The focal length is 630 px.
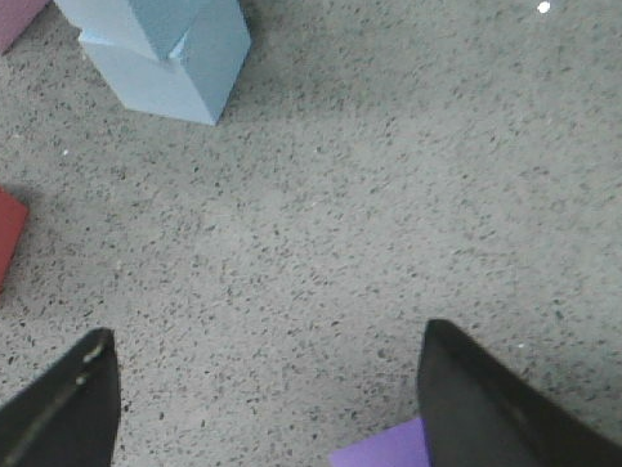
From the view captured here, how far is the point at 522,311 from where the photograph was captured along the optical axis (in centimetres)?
28.5

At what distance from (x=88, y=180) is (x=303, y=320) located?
148mm

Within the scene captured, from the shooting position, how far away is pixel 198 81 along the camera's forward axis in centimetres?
31.8

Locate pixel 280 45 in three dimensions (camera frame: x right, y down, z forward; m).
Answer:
(-0.018, -0.110, 0.364)

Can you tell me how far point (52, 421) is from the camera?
83 millimetres

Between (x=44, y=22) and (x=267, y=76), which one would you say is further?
(x=44, y=22)

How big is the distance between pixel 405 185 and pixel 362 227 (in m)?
0.030

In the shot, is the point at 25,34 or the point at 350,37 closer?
the point at 350,37

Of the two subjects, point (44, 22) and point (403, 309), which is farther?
point (44, 22)

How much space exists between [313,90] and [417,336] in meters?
0.145

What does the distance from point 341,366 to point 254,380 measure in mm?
40

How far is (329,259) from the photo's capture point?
0.307 m

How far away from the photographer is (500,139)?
319 millimetres

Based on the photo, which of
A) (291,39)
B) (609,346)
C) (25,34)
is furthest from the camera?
(25,34)

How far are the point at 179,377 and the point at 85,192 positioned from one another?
12.0 cm

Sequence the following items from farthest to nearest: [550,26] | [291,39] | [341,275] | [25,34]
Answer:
[25,34]
[291,39]
[550,26]
[341,275]

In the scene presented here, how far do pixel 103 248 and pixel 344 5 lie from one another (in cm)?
19.6

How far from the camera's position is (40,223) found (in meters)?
0.341

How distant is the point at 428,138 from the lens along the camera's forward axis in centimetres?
32.5

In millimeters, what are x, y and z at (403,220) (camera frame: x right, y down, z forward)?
(45, -6, 310)

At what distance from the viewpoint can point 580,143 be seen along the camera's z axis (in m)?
0.312

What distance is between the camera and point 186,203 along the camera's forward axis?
1.088ft

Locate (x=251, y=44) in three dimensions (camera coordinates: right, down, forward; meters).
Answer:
(-0.035, -0.112, 0.368)
